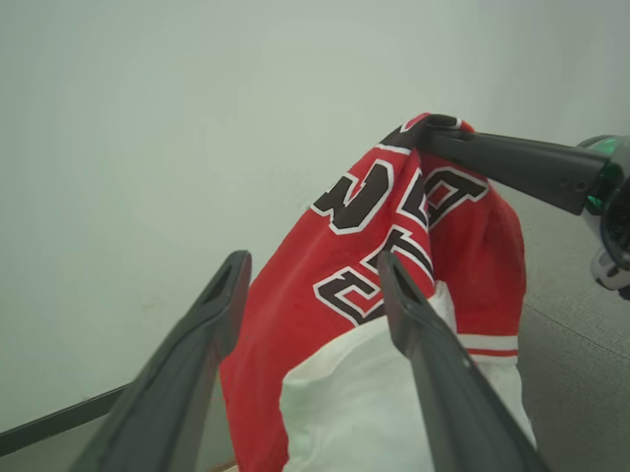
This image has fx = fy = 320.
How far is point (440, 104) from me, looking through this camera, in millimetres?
710 millimetres
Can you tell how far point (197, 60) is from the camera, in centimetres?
44 centimetres
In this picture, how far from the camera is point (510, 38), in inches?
29 inches
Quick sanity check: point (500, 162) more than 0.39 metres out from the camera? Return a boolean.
false
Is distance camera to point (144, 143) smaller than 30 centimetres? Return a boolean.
false
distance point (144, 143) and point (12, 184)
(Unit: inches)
7 inches
